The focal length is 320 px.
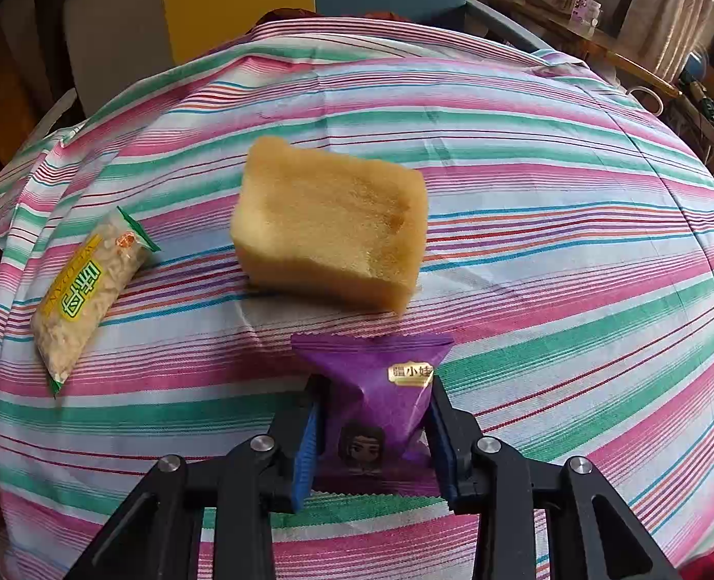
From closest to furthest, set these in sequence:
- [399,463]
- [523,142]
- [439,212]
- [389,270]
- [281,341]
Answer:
[399,463], [389,270], [281,341], [439,212], [523,142]

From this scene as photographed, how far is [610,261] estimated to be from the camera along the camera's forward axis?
149 millimetres

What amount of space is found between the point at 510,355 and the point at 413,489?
74mm

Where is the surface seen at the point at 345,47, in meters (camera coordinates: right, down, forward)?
(-0.015, -0.244, 0.249)

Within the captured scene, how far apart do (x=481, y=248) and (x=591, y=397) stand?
95mm

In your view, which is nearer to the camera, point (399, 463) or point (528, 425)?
point (399, 463)

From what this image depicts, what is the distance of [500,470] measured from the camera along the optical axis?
6.3 centimetres

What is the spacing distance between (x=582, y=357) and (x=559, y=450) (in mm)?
48

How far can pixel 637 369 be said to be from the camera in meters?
0.117

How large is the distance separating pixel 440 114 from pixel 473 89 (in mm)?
69

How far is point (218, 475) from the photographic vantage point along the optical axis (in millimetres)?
68

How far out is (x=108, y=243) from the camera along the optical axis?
0.134 meters

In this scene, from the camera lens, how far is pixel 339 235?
4.28 inches

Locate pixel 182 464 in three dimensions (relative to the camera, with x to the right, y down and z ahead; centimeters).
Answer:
(-4.7, 4.6, 6.6)

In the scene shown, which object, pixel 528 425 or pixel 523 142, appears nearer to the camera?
pixel 528 425

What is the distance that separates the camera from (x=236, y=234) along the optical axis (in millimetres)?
103

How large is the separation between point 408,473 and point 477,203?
0.144 meters

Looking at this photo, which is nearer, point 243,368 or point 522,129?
point 243,368

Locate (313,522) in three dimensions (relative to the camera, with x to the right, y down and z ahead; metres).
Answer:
(-0.018, 0.088, 0.096)

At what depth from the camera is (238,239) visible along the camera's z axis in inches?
4.03

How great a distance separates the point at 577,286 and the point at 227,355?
18.0cm

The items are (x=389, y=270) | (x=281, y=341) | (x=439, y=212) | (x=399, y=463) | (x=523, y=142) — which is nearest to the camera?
(x=399, y=463)

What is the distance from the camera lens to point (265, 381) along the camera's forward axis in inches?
4.88
